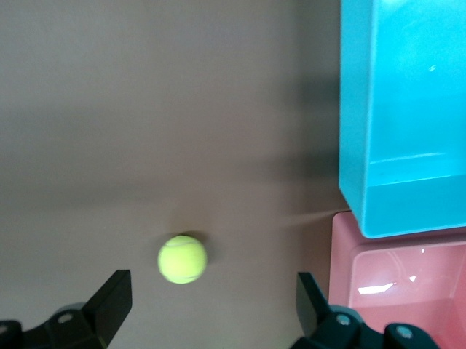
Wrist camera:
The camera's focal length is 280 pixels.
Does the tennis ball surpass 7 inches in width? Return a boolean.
false
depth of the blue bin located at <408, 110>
14.3 inches
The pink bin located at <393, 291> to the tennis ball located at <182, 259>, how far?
14.9 inches
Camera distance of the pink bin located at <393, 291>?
19.5 inches
